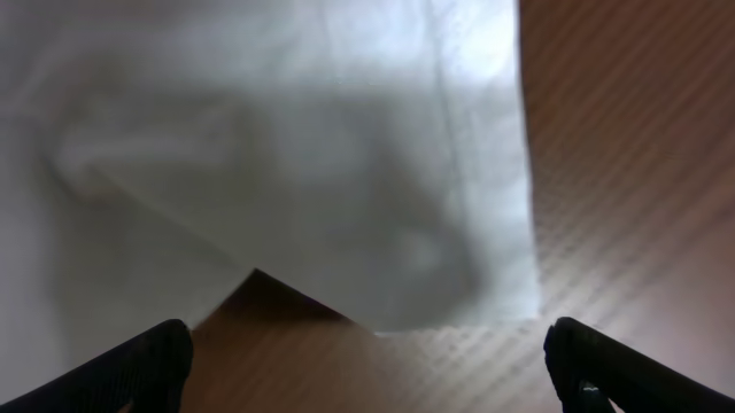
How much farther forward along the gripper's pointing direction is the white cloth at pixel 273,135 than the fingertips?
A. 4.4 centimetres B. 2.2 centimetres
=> A.
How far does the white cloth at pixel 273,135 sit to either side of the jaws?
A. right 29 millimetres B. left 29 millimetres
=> B.
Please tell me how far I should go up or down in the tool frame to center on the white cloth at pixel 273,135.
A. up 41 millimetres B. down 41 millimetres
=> A.
